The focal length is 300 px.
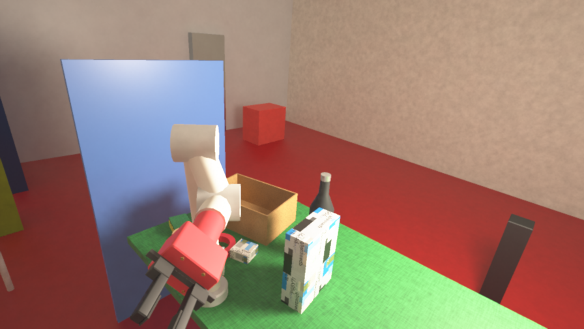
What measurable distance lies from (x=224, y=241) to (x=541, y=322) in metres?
1.853

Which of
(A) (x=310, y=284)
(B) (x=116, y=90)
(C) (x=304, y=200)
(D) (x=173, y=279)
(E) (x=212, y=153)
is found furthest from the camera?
(C) (x=304, y=200)

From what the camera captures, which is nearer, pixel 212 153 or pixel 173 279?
pixel 173 279

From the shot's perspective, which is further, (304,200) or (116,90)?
(304,200)

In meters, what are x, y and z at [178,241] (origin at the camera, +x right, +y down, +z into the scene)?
(-0.144, 0.098, 0.376)

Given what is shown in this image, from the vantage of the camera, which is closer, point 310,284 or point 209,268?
point 209,268

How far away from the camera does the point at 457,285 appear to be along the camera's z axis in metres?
0.913

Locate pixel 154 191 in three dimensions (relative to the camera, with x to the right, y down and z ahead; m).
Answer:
(-0.654, 0.128, 1.407)

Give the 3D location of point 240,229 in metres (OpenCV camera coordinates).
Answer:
(-0.187, 0.234, 1.071)

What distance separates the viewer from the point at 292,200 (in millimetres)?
1121

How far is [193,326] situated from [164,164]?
2.711ft

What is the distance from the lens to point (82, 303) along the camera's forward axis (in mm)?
1574

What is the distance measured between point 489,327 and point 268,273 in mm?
613

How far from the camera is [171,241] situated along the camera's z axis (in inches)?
15.12

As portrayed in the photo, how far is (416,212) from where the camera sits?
2.696m

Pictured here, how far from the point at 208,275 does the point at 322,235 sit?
0.414 m

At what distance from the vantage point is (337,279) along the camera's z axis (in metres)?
0.902

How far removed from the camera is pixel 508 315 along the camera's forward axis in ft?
2.690

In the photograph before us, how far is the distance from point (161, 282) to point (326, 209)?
1.985ft

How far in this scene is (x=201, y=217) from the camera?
470 millimetres

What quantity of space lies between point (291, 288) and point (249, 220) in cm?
32.6

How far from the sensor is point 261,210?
1233 mm

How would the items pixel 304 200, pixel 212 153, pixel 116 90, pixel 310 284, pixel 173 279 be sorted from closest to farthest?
pixel 173 279 → pixel 212 153 → pixel 310 284 → pixel 116 90 → pixel 304 200
